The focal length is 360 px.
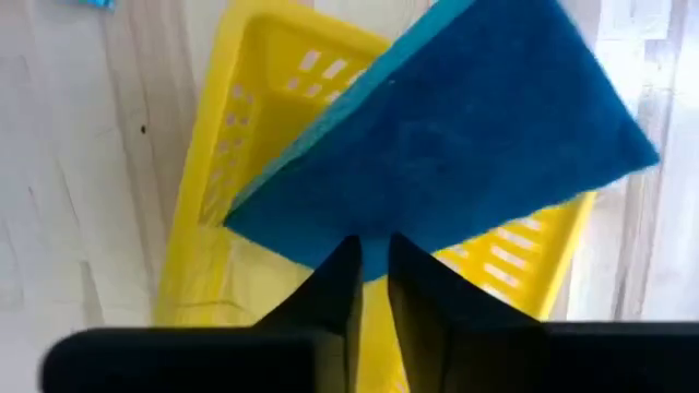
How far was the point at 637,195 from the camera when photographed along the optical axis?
203mm

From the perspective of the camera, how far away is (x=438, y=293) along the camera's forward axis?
6.9 cm

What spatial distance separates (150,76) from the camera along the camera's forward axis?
0.406ft

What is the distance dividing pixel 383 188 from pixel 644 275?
0.224 meters

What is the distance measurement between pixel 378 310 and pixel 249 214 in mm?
87

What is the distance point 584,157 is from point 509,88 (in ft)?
0.099

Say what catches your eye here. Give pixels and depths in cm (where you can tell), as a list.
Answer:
- blue sponge (459, 142): 8.6 cm
- yellow basket (236, 142)

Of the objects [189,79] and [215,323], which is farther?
[215,323]

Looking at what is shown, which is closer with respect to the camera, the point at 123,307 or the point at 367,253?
the point at 367,253

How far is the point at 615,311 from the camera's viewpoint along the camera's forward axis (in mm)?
223

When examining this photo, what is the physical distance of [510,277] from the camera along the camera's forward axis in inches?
5.32

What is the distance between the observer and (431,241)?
0.353 ft

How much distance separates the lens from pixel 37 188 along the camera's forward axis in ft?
0.403

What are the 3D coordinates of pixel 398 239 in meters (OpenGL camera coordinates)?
(0.014, -0.013, -0.100)

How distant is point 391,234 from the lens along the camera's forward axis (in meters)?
0.108

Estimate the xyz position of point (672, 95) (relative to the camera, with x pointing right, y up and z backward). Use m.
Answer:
(0.177, 0.054, -0.192)

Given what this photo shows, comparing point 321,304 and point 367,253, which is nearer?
point 321,304

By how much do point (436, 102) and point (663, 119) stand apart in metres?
0.195
